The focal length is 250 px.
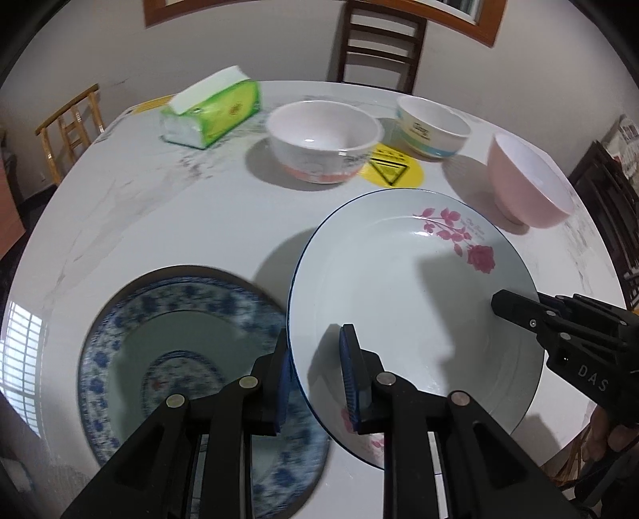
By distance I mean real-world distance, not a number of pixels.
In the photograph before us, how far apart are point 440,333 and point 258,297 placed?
0.402 feet

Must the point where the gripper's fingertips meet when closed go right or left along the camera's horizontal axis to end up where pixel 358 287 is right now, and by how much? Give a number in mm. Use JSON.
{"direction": "right", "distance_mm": 24}

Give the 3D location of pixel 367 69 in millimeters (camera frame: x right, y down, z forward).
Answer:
(210, -871, 776)

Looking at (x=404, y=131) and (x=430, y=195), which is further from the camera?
(x=404, y=131)

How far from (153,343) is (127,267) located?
0.10 metres

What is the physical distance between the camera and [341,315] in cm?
13.4

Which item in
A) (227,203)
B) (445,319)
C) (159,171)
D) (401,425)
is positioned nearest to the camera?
(401,425)

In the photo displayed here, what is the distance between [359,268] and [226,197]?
166 mm

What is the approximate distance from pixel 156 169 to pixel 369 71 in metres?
1.00

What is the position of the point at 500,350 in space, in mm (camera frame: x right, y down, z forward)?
(128, 55, 132)

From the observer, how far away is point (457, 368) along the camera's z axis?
0.13 metres

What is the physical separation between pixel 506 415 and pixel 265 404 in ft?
0.50

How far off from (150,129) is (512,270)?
551 millimetres

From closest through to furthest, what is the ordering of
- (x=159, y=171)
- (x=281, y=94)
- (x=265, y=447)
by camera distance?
(x=265, y=447)
(x=159, y=171)
(x=281, y=94)

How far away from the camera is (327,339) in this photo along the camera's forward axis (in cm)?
12.2

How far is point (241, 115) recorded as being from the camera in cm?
29.7

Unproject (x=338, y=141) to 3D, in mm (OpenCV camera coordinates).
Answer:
(25, -158, 267)

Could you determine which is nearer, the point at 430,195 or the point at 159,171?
the point at 430,195

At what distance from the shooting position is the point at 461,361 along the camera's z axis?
0.13 meters

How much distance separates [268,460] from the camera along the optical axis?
0.12 m

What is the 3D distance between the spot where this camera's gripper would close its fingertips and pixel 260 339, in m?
0.04

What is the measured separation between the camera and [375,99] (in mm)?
399

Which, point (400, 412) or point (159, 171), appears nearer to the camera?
point (400, 412)

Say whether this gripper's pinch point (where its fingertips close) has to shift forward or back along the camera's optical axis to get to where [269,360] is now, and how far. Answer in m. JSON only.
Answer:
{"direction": "back", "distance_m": 0.035}

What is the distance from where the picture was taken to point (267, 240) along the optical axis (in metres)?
0.21

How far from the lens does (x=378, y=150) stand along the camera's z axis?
29.6 centimetres

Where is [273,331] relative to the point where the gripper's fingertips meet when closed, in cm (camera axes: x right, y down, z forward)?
(-2.8, 0.3, 2.2)
